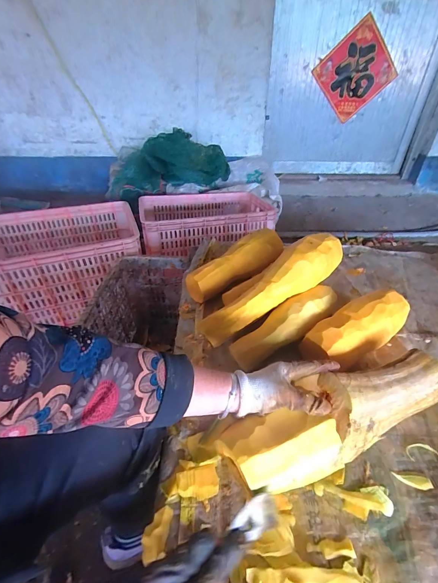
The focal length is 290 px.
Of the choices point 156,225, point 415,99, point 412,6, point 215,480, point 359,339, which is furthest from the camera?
point 415,99

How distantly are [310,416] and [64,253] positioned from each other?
2.601 feet

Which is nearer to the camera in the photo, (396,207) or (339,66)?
(339,66)

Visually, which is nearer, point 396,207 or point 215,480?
point 215,480

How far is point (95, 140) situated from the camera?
1.62 meters

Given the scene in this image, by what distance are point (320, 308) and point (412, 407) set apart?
22.6 centimetres

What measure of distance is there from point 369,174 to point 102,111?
5.377 feet

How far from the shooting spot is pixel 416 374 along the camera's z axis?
1.447ft

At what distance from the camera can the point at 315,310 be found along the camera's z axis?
0.57 m

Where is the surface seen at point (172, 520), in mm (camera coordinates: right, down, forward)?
(-61, 307, 392)

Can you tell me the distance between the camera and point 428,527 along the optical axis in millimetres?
373

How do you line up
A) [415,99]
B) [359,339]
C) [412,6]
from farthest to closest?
[415,99], [412,6], [359,339]

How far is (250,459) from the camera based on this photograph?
0.33 m

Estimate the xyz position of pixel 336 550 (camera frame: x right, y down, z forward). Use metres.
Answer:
(0.149, 0.326, 0.357)

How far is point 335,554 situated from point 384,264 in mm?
704

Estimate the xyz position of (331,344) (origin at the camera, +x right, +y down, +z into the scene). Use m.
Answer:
(0.201, 0.093, 0.501)

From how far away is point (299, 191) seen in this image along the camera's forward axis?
180.0 centimetres

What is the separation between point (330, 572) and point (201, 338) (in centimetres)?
40.7

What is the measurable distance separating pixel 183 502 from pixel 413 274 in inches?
31.10

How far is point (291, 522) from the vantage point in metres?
0.38

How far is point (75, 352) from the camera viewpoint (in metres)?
0.28

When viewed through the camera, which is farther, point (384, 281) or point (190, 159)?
point (190, 159)

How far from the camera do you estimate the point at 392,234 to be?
4.906 ft
